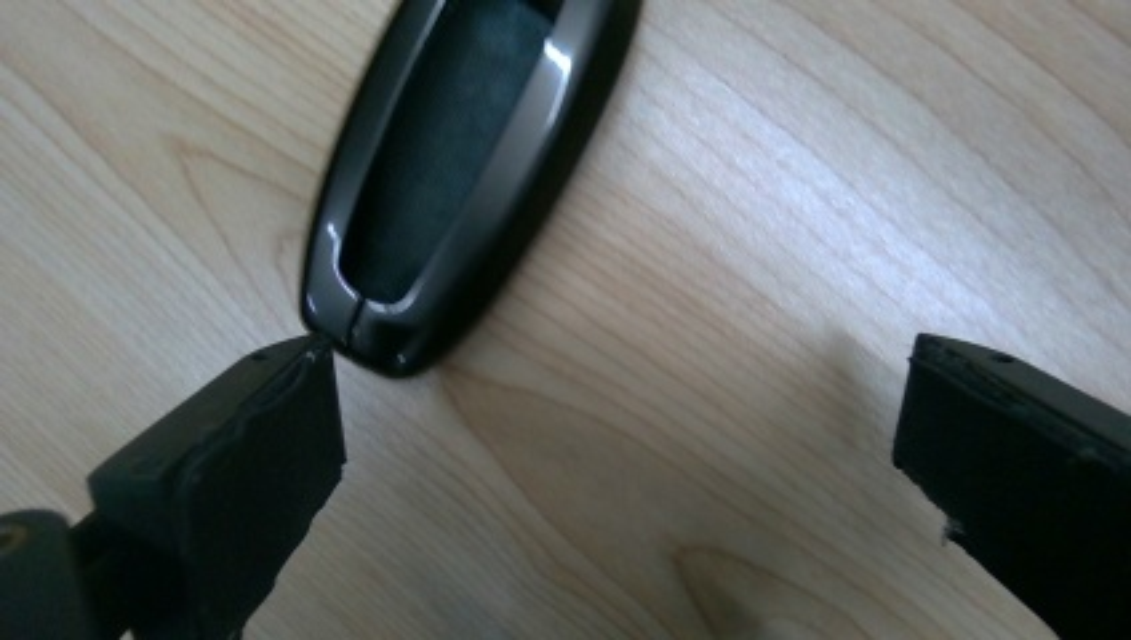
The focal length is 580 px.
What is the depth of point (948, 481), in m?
0.077
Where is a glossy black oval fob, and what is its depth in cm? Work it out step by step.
Position in the image: (489, 81)
Edge pixels: (353, 108), (549, 206)
Span in pixels = sqrt((549 - 353)^2 + (206 - 108)^2) = 219 px
Actual span: about 3.6 cm
Distance from the camera = focal length * actual span / span in pixels = 580 * 3.6 / 219 = 9.5 cm
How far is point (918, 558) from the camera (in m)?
0.107
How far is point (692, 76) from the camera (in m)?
0.107
